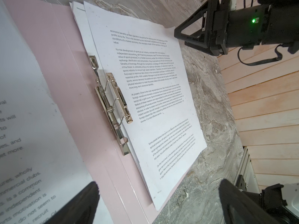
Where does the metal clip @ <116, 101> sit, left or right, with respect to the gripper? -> left
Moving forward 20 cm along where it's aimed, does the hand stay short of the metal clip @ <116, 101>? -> no
